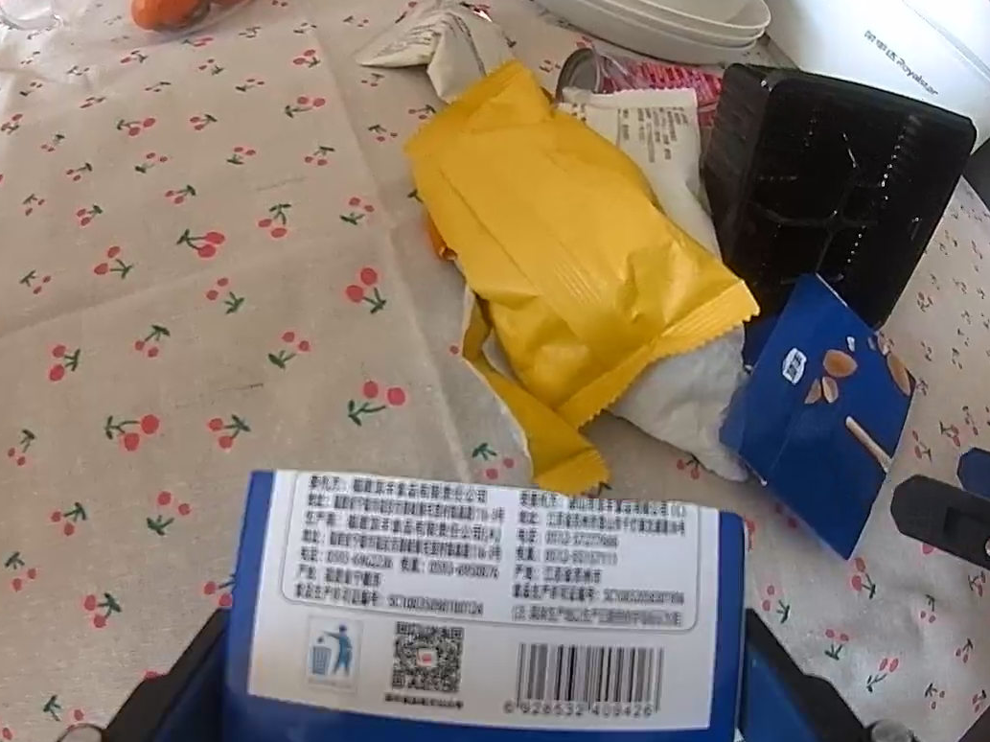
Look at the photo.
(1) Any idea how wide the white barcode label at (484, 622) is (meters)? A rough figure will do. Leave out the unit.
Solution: 0.04
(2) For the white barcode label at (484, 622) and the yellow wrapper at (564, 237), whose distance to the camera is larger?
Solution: yellow wrapper
